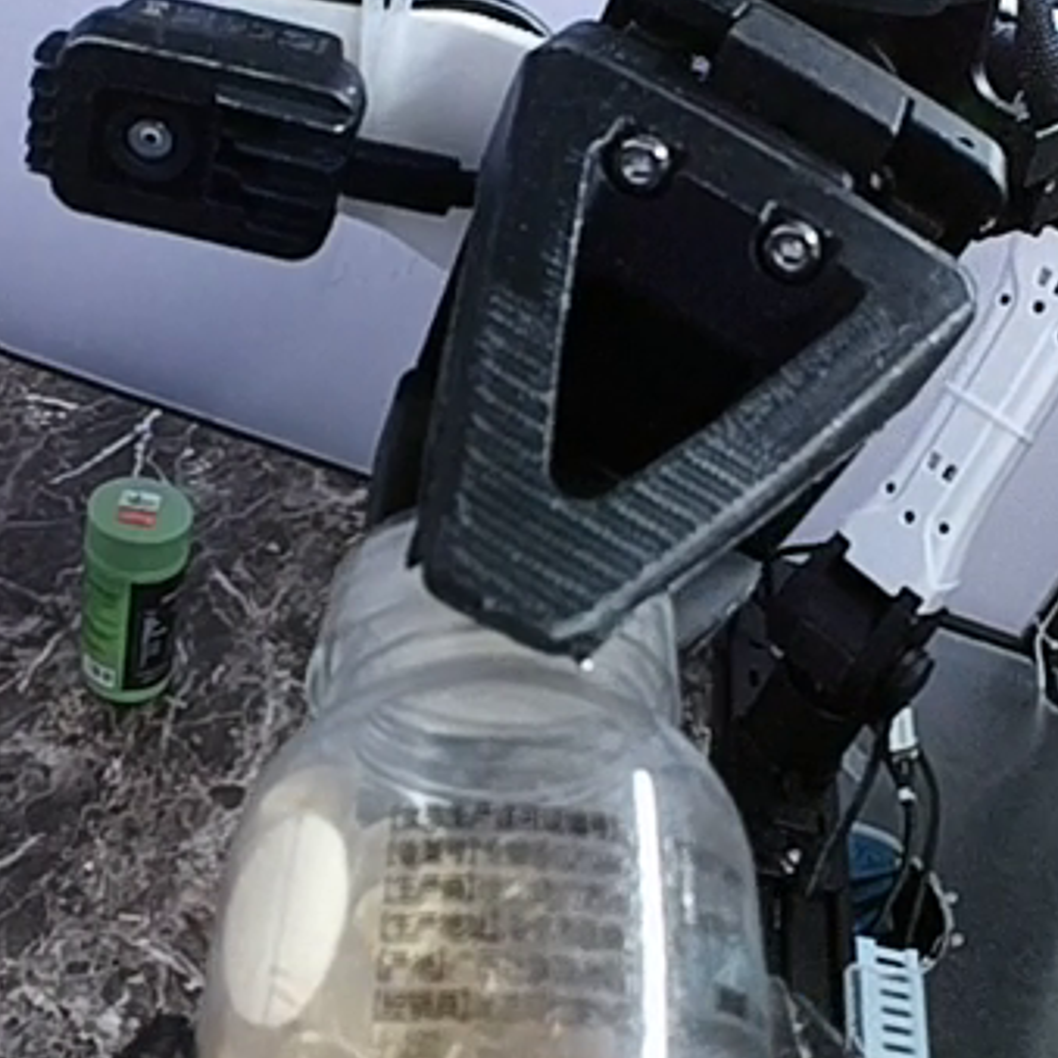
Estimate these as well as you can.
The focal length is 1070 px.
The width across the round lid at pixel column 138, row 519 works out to 4.7 cm.
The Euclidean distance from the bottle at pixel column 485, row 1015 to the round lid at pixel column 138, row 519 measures 42.8 cm.
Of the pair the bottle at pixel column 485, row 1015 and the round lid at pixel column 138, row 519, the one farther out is the round lid.
